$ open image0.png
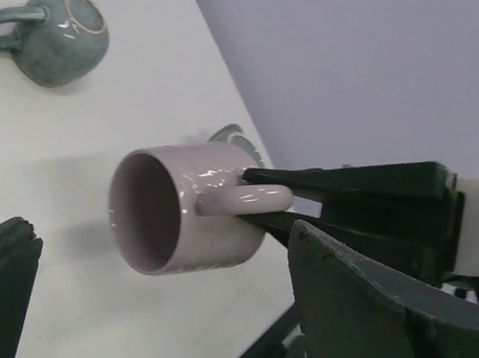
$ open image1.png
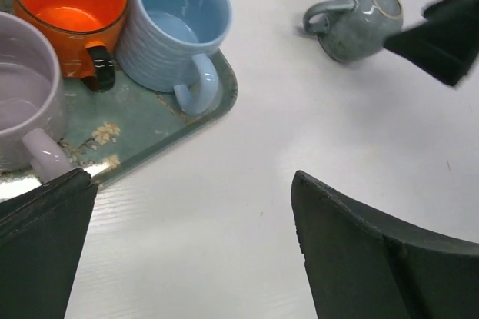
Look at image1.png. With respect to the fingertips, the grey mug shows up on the right side of the frame.
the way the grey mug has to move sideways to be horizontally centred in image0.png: right.
